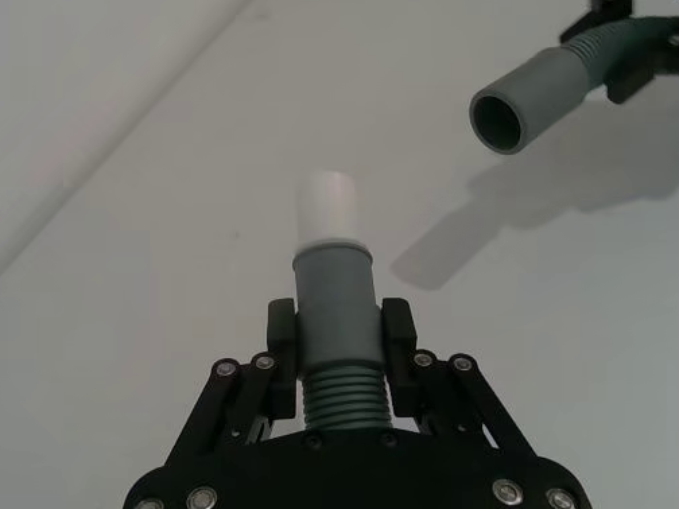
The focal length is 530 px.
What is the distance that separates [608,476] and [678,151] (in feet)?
0.65

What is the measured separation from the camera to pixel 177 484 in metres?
0.10

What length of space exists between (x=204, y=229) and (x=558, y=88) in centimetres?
19.7

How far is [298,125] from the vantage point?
36.2 centimetres

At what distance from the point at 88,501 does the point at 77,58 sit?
31.9 cm

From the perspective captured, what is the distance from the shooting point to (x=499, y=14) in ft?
1.43

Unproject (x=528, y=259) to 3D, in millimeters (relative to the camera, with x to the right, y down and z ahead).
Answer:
(92, 2, 262)

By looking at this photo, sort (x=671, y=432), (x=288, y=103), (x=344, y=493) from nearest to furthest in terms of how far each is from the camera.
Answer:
(x=344, y=493) < (x=671, y=432) < (x=288, y=103)

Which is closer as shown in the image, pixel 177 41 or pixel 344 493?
pixel 344 493

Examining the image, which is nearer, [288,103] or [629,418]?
[629,418]

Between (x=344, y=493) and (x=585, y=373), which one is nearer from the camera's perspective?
(x=344, y=493)

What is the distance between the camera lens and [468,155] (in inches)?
12.60

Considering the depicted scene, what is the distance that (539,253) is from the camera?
0.26 meters

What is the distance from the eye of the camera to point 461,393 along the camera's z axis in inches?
5.50

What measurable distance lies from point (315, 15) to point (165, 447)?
15.68 inches

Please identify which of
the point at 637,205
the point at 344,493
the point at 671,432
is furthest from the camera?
the point at 637,205

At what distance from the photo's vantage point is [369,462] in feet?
0.34

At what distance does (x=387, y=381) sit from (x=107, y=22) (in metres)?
0.38

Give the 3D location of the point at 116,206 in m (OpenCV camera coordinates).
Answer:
(-0.140, -0.030, 0.328)

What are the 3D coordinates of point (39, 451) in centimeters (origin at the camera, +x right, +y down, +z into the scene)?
(-12.7, 8.4, 21.9)

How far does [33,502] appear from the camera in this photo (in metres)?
0.20

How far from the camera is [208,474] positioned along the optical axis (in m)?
0.10

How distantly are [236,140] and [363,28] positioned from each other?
0.17 metres
